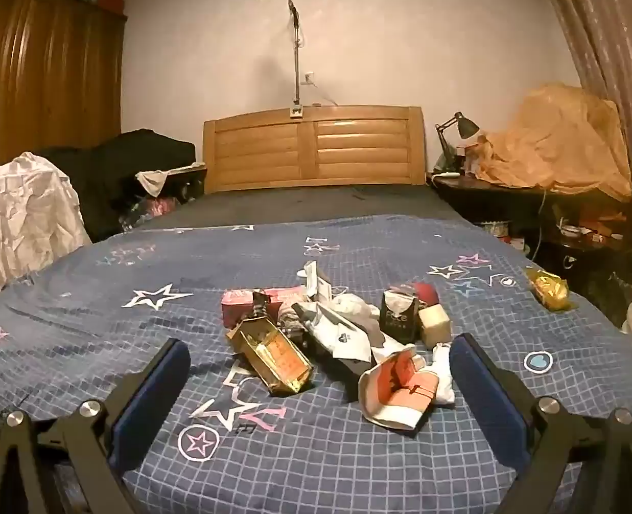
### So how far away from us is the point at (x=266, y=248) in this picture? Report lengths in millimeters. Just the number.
872

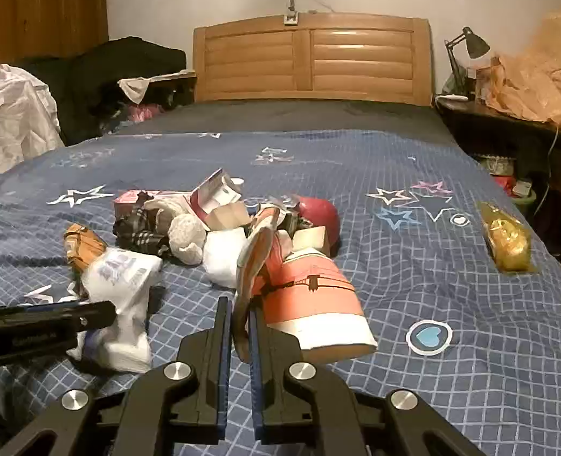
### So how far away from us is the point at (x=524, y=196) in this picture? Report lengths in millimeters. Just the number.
1065

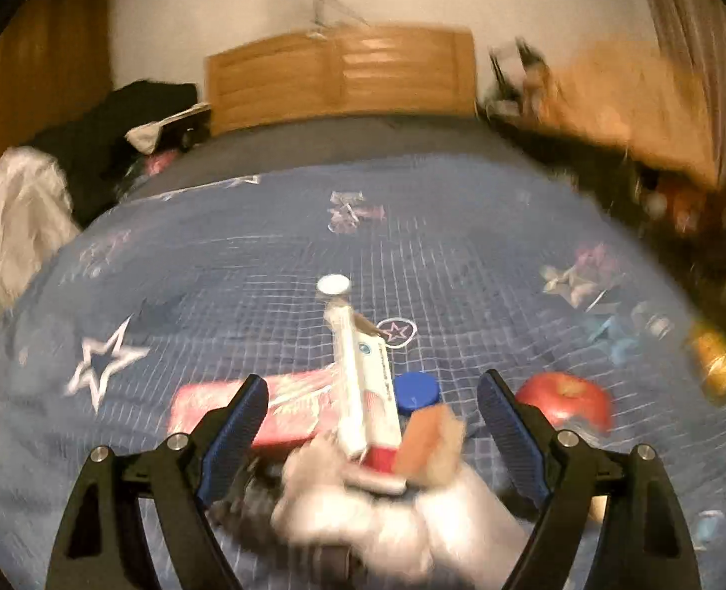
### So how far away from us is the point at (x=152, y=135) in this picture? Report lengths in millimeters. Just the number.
1055

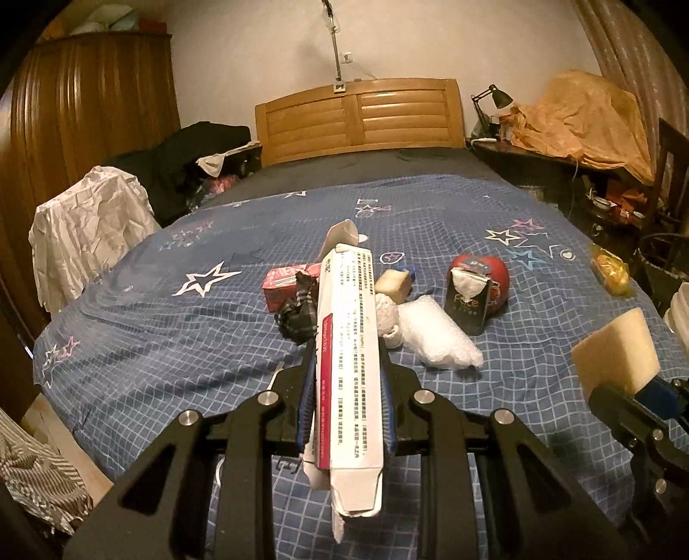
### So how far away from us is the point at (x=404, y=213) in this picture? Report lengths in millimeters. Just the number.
611

